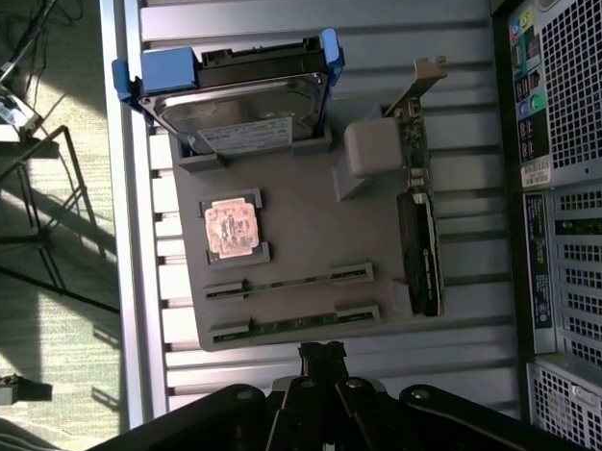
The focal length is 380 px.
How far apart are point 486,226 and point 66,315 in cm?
123.8

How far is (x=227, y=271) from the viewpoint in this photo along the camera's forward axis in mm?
334

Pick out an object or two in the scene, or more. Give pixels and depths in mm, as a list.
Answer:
- processor chip (231, 228): 325 mm
- ram stick (288, 281): 335 mm
- tray (313, 236): 338 mm
- computer case (567, 187): 293 mm
- expansion card (418, 226): 270 mm

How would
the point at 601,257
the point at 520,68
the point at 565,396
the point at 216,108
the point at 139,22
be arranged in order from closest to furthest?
the point at 216,108 → the point at 601,257 → the point at 565,396 → the point at 520,68 → the point at 139,22

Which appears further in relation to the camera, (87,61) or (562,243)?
(87,61)

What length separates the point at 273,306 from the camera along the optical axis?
1.101 ft

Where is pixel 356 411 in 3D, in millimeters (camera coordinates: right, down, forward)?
(13, 45, 91)

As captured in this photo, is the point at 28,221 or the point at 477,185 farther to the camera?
the point at 28,221

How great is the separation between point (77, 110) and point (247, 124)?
3.854ft

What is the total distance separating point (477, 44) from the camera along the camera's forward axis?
35.2cm

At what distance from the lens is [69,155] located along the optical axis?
1.168 meters

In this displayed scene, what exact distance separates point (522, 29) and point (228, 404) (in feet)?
1.208

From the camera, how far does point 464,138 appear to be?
351mm

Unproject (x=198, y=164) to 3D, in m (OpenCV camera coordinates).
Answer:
(-0.084, -0.050, 0.313)

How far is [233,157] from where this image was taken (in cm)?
32.8

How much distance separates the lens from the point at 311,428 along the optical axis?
0.082 m

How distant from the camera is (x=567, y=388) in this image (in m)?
0.293

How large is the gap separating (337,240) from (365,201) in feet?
0.144
